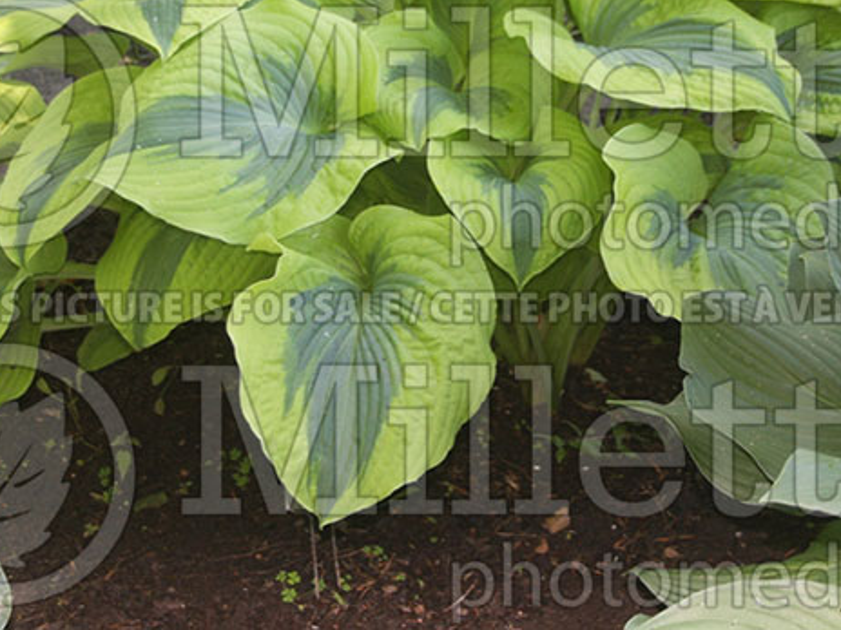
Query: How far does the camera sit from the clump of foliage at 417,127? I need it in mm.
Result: Around 1232 millimetres.
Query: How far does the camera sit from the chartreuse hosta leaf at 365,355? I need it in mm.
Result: Around 1172 millimetres.
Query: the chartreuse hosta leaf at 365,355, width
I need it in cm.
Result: About 18.2 centimetres.
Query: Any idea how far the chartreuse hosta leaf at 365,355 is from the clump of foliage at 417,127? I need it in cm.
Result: ~17.3 centimetres
